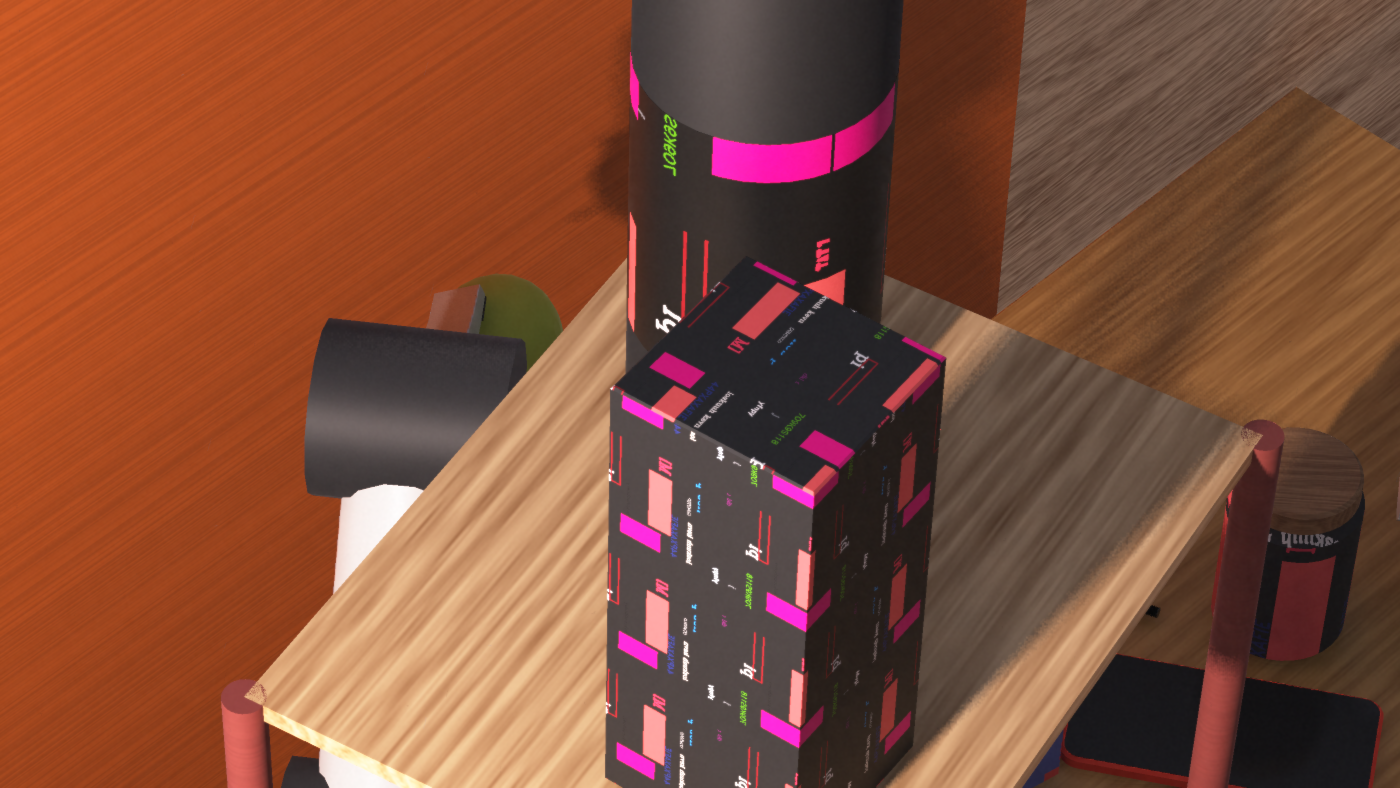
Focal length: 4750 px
depth of the jar seen at (1307, 547):
2.33 m
camera proximity the box seen at (769, 543) vs the phone seen at (1271, 737):
the box
the spot at (1318, 775) z distance from camera:
2.33 m
the spot at (1080, 333)-the spot at (464, 734) closer to camera:
the spot at (464, 734)
the spot at (1095, 351) depth value:
2.55 m
the jar seen at (1307, 547) / the box seen at (769, 543) distance:
0.96 m
the spot at (423, 478) distance from lens:
2.04 m
